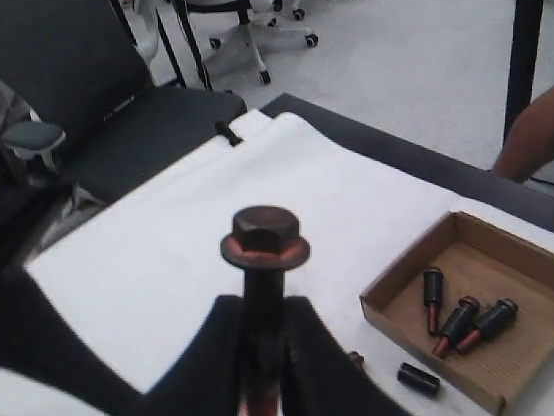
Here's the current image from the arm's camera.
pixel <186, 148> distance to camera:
4.4 ft
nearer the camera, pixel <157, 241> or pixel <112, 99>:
pixel <157, 241>
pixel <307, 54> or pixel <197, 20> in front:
pixel <307, 54>
